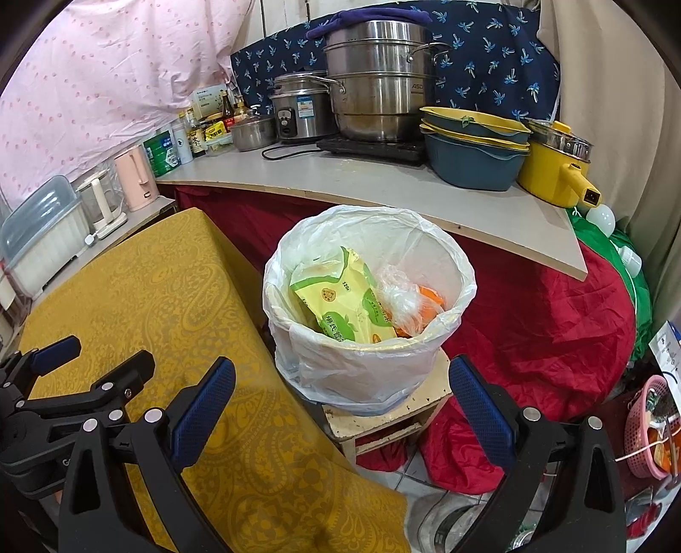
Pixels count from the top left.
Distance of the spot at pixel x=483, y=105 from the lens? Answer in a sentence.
It's about 585 millimetres away.
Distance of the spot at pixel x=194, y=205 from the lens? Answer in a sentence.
It's about 860 millimetres away.
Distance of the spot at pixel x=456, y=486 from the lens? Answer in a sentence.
It's about 523 millimetres away.
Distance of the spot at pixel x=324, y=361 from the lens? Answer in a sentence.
It's about 246 millimetres away.
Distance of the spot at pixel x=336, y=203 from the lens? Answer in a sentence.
It's about 436 millimetres away.
